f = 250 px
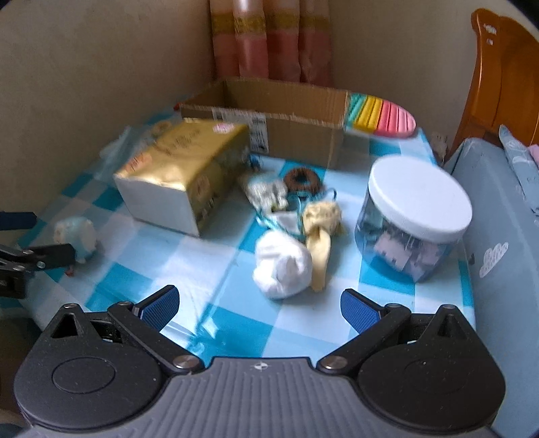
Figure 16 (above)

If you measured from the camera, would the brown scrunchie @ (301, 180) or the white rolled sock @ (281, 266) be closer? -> the white rolled sock
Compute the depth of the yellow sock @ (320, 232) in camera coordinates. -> 21.1 cm
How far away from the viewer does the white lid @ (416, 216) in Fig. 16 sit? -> 15.4 cm
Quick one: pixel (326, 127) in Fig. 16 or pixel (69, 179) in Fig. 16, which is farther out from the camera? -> pixel (69, 179) in Fig. 16
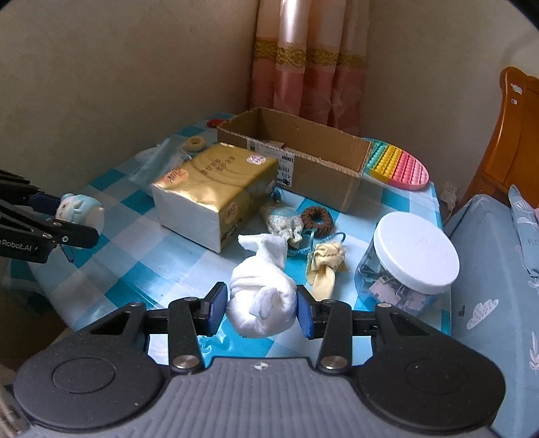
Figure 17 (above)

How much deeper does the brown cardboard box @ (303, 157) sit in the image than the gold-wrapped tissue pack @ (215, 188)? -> 6.4 cm
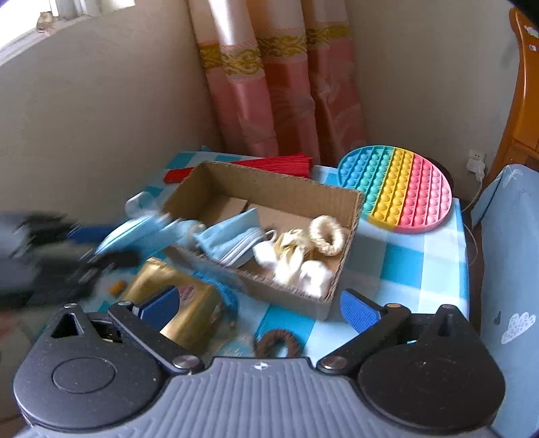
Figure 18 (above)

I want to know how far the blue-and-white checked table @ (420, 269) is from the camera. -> 26.6 cm
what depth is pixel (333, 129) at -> 67.0 cm
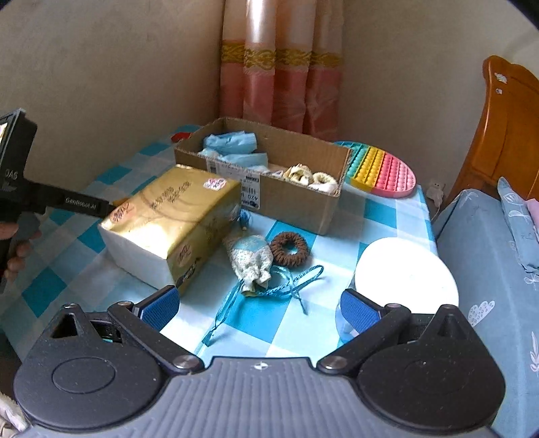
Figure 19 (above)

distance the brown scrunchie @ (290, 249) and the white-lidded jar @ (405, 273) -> 13.6 cm
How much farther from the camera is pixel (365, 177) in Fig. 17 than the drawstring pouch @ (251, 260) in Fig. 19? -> 19.5 cm
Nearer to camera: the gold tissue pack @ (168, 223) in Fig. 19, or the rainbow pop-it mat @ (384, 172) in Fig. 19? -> the gold tissue pack
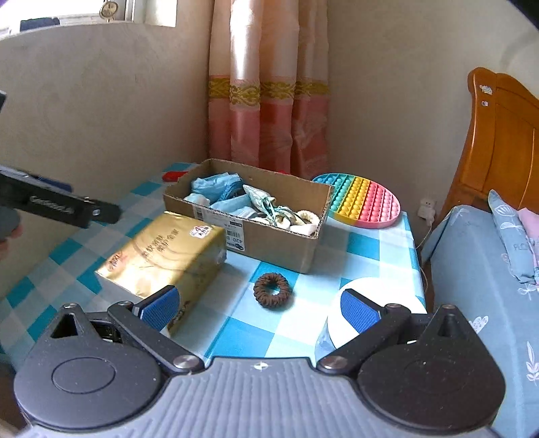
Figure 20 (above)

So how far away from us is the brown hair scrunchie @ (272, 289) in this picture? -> 30.1 cm
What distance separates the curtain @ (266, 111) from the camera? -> 62.0 cm
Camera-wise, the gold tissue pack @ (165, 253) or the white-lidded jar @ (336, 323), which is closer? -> the white-lidded jar
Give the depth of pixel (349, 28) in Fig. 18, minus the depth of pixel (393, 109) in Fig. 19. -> -27.8 cm
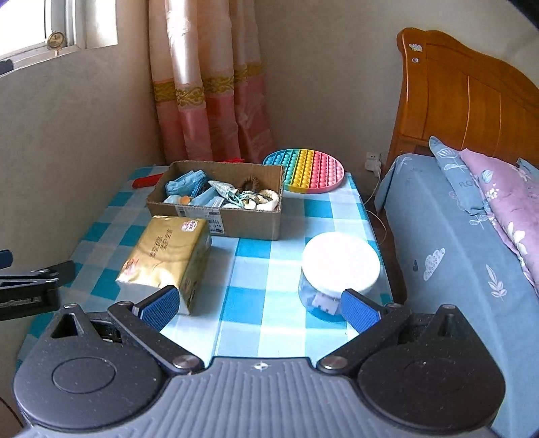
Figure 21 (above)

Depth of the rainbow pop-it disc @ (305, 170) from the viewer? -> 57.4 cm
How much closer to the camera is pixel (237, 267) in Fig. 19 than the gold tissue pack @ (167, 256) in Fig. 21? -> 6.7 cm
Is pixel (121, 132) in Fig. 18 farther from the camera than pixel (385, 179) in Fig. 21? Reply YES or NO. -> NO
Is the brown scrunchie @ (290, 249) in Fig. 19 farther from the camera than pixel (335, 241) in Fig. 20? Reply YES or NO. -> NO
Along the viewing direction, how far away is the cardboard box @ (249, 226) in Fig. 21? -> 39.9 cm
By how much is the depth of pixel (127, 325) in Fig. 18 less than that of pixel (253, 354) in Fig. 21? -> 20.5 cm
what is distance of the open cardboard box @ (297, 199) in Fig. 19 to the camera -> 28.6 cm
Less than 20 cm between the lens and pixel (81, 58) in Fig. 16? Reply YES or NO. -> NO
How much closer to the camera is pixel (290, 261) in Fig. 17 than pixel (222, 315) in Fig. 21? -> 4.3 cm
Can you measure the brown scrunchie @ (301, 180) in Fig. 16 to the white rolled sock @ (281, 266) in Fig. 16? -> 14.5 cm
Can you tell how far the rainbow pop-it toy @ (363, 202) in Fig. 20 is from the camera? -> 47.0 cm
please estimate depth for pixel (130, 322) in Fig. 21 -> 7.2 cm
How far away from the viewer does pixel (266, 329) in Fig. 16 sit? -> 17.6 cm
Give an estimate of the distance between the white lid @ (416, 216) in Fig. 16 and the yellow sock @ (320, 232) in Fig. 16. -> 8.4 cm
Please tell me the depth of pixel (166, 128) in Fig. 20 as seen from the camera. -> 53.8 cm
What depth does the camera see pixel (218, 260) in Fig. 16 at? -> 22.0 cm
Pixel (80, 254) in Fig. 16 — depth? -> 20.3 cm
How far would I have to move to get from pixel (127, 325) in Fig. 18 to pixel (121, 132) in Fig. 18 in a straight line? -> 42.7 cm
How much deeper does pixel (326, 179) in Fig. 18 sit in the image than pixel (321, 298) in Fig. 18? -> 19.0 cm
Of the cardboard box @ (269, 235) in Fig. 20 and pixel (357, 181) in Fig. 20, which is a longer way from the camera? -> pixel (357, 181) in Fig. 20
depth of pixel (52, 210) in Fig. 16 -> 28.3 cm
